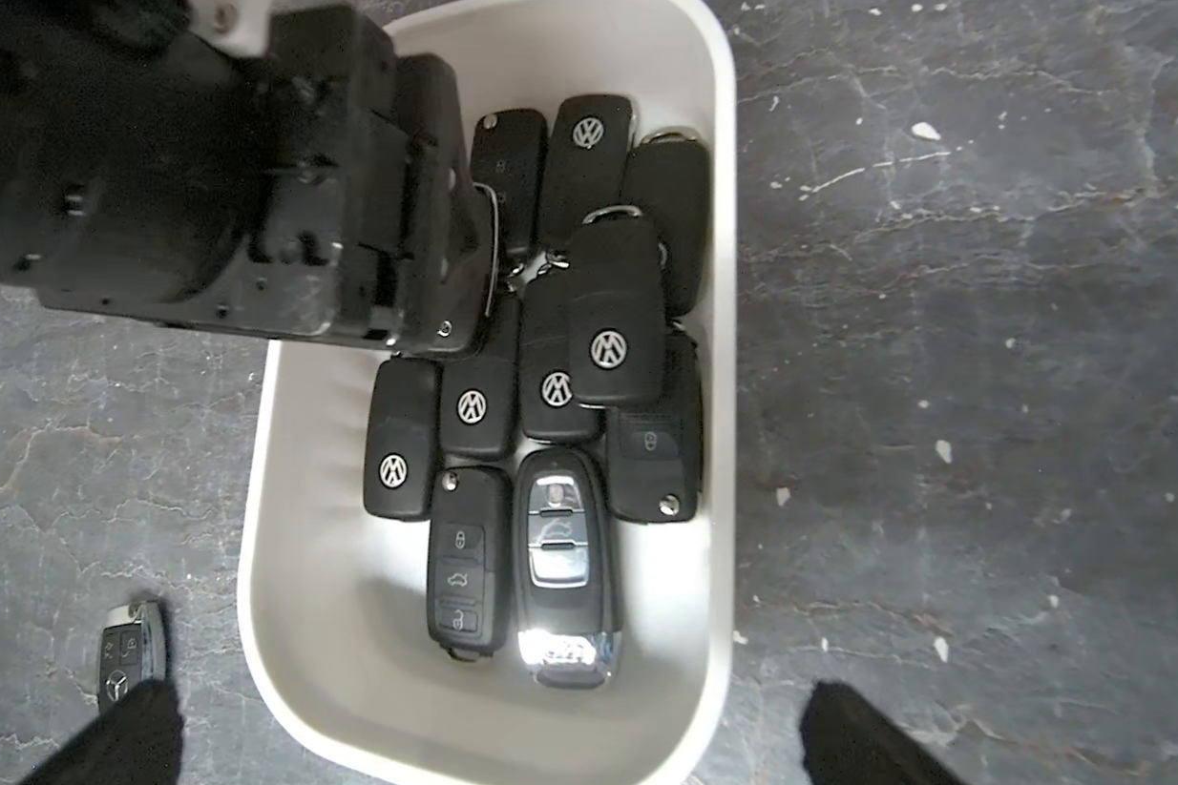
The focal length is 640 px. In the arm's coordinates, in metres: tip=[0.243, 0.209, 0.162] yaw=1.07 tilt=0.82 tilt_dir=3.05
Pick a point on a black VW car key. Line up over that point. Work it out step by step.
Black VW car key: pixel (557, 420)
Where the gripper would land: (670, 608)
Offset right in the image ≈ -0.034 m
Offset up in the image ≈ 0.062 m
Image right, in the arm's axes = (cos(yaw), sin(yaw)) = (cos(1.07), sin(1.07)) = (0.480, 0.877)
Image up, in the arm's axes = (-sin(yaw), cos(yaw)) = (-0.877, 0.480)
Move = offset right × image right + offset up × image up = -0.034 × (0.480, 0.877) + 0.062 × (-0.877, 0.480) = (-0.071, 0.000) m
Goal = tip + move = (0.243, 0.209) + (-0.071, 0.000) = (0.172, 0.209) m
Length of the move = √((-0.071)² + 0.000²) = 0.071 m
Lined up before the move (within 0.02 m)? 0.071 ≥ 0.02, so no
